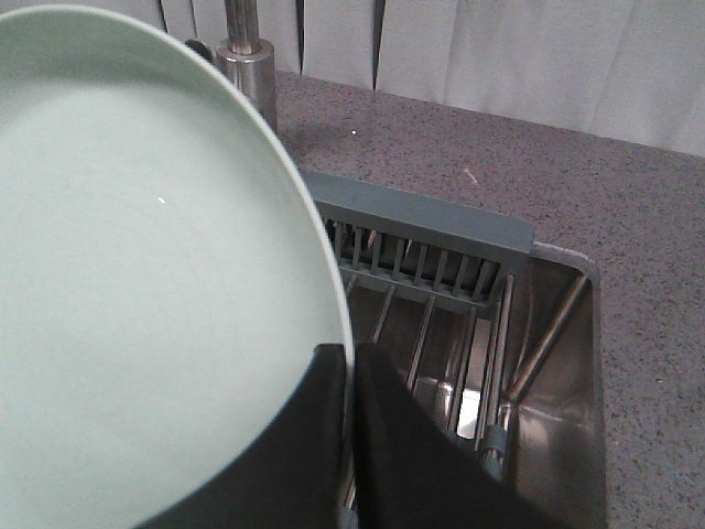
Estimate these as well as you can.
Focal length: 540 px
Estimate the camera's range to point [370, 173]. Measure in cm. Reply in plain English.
About 46.5 centimeters.
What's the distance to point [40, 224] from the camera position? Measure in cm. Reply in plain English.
I'd estimate 16.4 centimeters.
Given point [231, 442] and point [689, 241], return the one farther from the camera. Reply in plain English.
That would be point [689, 241].
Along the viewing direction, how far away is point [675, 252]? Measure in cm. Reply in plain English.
I'd estimate 41.2 centimeters.
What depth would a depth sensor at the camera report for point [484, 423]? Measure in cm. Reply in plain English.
32.8 centimeters, roughly.
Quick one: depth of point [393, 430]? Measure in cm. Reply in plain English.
Roughly 8.2 centimeters.
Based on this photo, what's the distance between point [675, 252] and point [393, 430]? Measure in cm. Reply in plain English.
~40.8 centimeters
